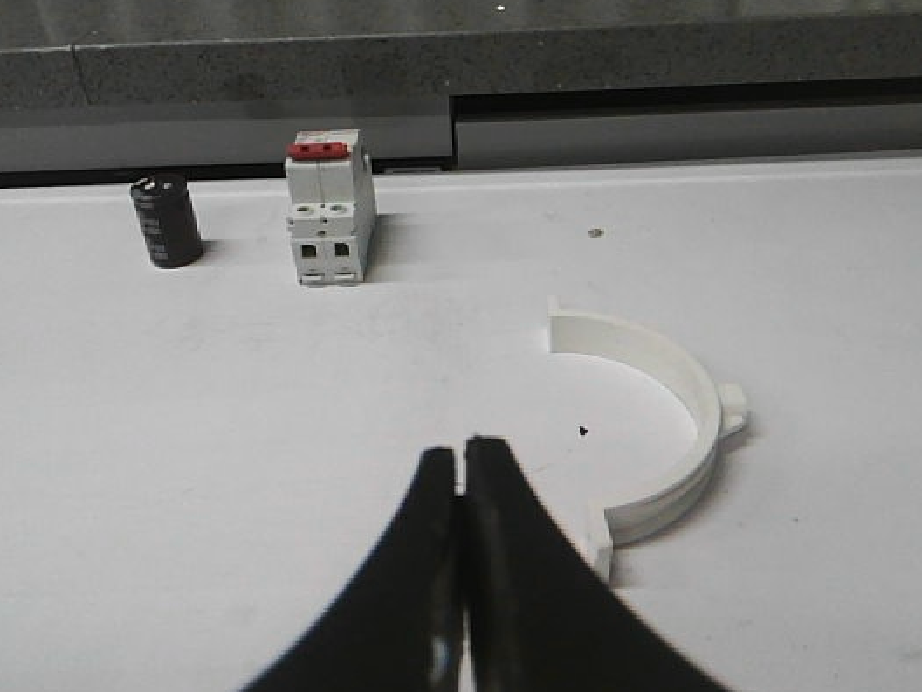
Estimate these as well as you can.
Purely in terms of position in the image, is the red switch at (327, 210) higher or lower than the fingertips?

Higher.

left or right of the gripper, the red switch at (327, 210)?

Left.

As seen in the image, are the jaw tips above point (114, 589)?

Yes.

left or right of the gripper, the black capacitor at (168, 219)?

Left.

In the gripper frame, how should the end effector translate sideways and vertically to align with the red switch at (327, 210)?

7.3 centimeters left, then 5.5 centimeters down.

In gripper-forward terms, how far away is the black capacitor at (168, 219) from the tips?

Approximately 35.6 centimeters.

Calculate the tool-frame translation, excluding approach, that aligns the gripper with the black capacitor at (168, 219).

16.5 centimeters left, then 6.7 centimeters down.

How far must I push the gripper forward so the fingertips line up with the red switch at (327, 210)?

Approximately 33.4 centimeters.

